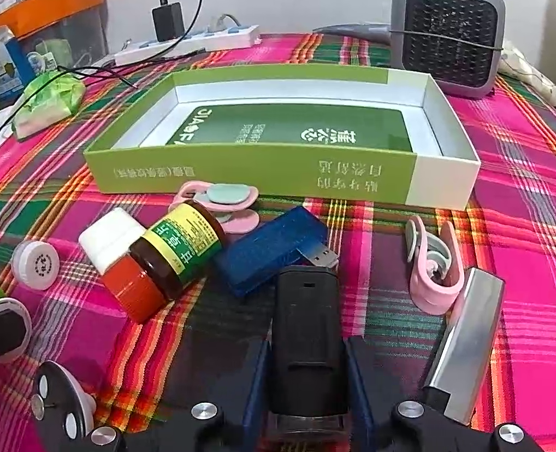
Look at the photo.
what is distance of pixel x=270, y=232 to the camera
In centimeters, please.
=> ~15.3 centimeters
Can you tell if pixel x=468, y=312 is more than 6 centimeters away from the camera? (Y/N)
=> Y
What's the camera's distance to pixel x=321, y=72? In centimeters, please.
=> ~26.9 centimeters
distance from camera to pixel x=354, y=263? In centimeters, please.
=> ~15.5 centimeters
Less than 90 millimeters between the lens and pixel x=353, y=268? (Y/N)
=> N
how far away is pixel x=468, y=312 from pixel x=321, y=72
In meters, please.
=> ~0.230 meters
